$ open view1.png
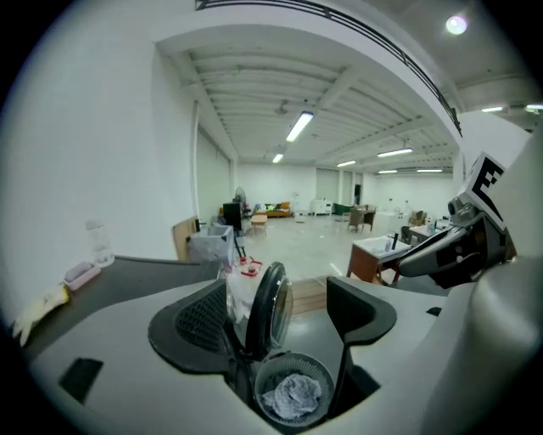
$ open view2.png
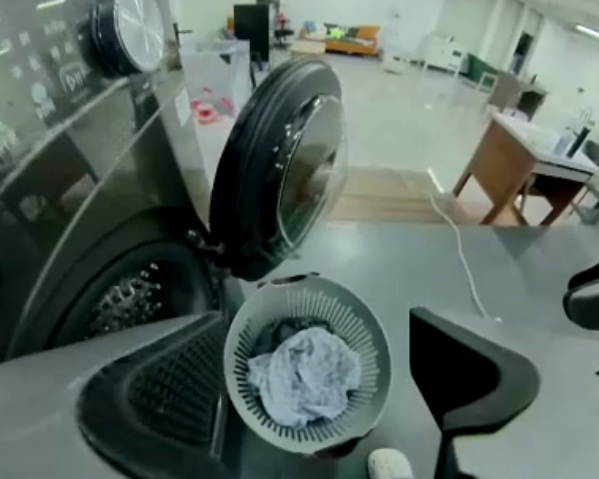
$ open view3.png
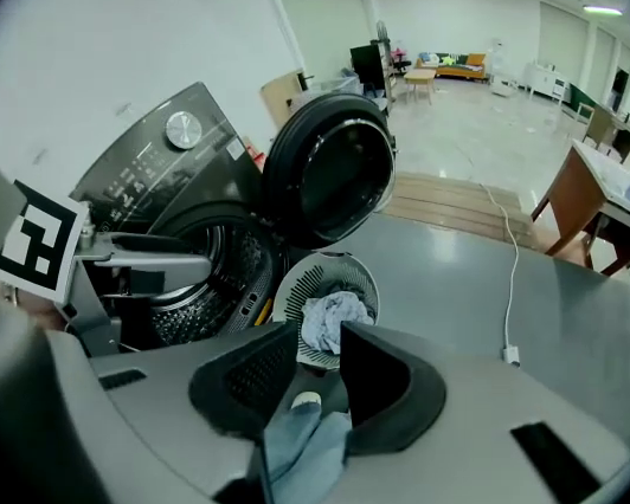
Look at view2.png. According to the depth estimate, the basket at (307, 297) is 62 cm from the camera.
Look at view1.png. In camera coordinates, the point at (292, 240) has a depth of 338 cm.
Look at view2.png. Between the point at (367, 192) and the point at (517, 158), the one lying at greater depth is the point at (367, 192).
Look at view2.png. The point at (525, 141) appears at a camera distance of 74 cm.
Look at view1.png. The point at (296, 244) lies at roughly 307 cm from the camera.
